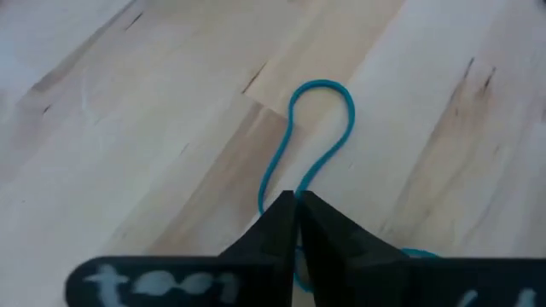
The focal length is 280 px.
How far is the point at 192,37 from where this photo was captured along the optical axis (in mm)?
136

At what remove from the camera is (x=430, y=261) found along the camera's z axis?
0.04 meters

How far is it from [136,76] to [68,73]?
0.114 feet

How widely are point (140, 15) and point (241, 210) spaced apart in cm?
11.6

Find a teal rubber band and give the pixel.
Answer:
[320, 128]

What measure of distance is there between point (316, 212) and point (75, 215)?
0.309 ft

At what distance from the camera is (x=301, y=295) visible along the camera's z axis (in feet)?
0.31

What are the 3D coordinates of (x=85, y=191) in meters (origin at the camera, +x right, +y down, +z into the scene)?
(-0.076, 0.014, 0.111)

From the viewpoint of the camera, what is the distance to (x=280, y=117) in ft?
0.39

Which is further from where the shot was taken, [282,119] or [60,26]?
[60,26]

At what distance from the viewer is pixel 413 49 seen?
0.13 m

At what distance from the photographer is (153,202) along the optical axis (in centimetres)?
10.8

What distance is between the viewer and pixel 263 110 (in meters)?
0.12

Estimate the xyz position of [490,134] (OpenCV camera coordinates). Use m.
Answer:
(0.088, -0.009, 0.111)

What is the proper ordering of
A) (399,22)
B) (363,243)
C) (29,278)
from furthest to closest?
(399,22)
(29,278)
(363,243)

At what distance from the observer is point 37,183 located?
0.371 ft

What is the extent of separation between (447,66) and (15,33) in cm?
21.4

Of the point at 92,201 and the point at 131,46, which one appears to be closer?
the point at 92,201
